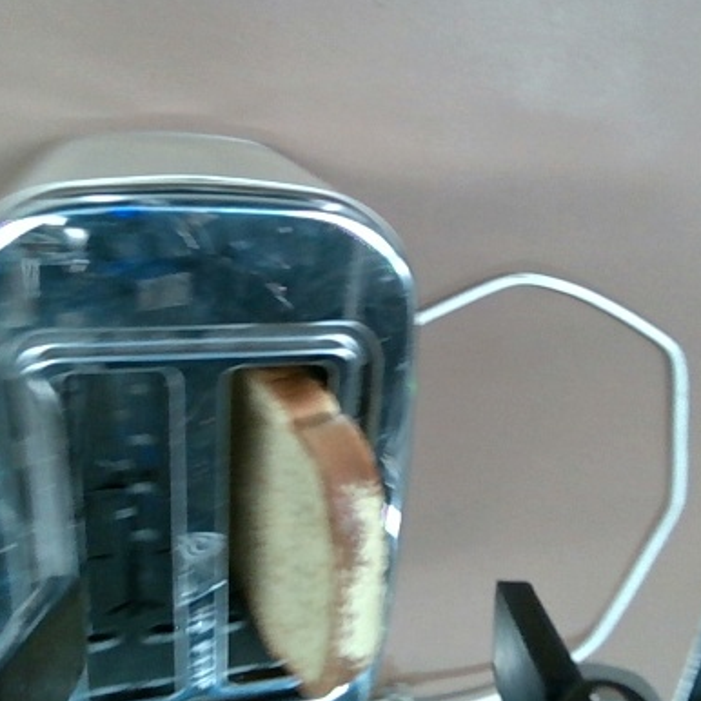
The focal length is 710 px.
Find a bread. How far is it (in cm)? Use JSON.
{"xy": [313, 538], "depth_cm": 21.9}
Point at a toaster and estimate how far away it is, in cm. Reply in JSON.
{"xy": [166, 256], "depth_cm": 20.6}
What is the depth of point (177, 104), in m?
0.358
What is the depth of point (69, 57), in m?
0.337
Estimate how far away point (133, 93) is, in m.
0.351
